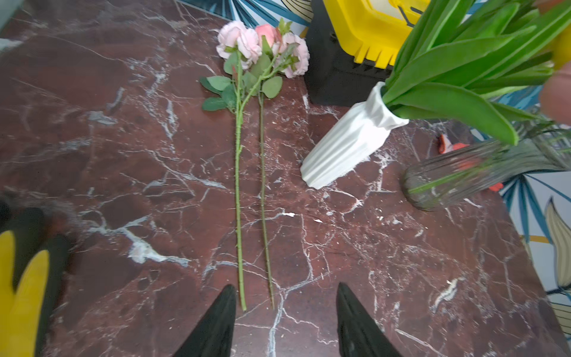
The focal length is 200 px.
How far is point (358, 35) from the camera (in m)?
0.30
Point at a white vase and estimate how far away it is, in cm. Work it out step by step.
Pixel: (348, 145)
Edge pixels: (336, 123), (367, 158)
Apparent span = √((367 − 336)² + (158 − 123)²) = 47 px
Physical span ≈ 6.0 cm
Distance = focal length × physical span ÷ apparent span = 200 × 6.0 ÷ 47 = 25.5 cm
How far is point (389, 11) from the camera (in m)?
0.33
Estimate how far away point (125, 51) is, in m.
0.33
